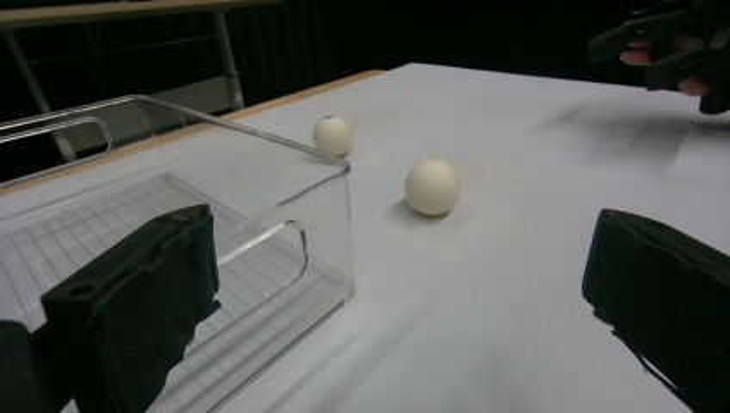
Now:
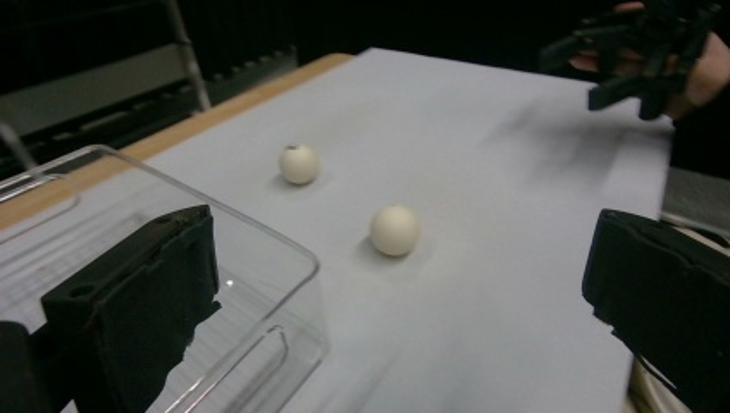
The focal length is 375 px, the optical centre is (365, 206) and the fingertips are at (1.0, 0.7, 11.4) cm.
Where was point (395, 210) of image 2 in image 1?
[434, 163]
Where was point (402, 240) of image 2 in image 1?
[440, 196]
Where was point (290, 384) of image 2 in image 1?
[307, 320]
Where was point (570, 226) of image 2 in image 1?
[631, 202]
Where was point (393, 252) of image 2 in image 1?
[430, 211]
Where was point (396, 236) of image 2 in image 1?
[435, 191]
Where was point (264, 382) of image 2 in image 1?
[280, 313]
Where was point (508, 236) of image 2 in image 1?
[559, 207]
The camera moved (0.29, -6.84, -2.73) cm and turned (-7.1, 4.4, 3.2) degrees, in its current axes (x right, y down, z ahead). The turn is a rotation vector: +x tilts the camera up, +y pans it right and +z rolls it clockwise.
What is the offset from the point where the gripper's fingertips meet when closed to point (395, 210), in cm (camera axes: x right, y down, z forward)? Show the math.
Same point in image 1: (434, 163)
Lens distortion: small
With the camera's turn undone = (434, 163) rotated by (7.1, -4.4, -3.2) degrees = (402, 113)
Parallax in y = 113 - 210 = -97 px
Pixels from centre = 113 - 206 = -93 px
Depth = (focal length × move down - pixels from centre × move ahead) / parallax = (375 × (-6.84) - (-93) × (-2.73)) / (-97) = (-2565 - 253.89) / (-97) = -2818.89 / (-97) = 29.1 cm
Right of the camera = (x - centre x) × depth / focal length = (395 - 365) × 29.1 / 375 = 2.3 cm
Down from the camera = (y - centre y) × depth / focal length = (210 - 206) × 29.1 / 375 = 0.3 cm
From the fingertips = (right, down, depth) - fingertips = (2.3, 0.3, 29.1) - (1.0, 0.7, 11.4) = (1.3, -0.4, 17.7) cm
Would closing now pinch that exact spot? no
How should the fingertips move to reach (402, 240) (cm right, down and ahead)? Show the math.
Same point in image 1: (440, 196)
Lens distortion: small
With the camera's turn undone = (440, 196) rotated by (7.1, -4.4, -3.2) degrees = (409, 146)
Parallax in y = 146 - 240 = -94 px
Pixels from centre = 146 - 206 = -60 px
Depth = (focal length × move down - pixels from centre × move ahead) / parallax = (375 × (-6.84) - (-60) × (-2.73)) / (-94) = (-2565 - 163.8) / (-94) = -2728.8 / (-94) = 29.0 cm
Right of the camera = (x - centre x) × depth / focal length = (402 - 365) × 29.0 / 375 = 2.9 cm
Down from the camera = (y - centre y) × depth / focal length = (240 - 206) × 29.0 / 375 = 2.6 cm
From the fingertips = (right, down, depth) - fingertips = (2.9, 2.6, 29.0) - (1.0, 0.7, 11.4) = (1.9, 1.9, 17.6) cm
Would closing now pinch that exact spot? no
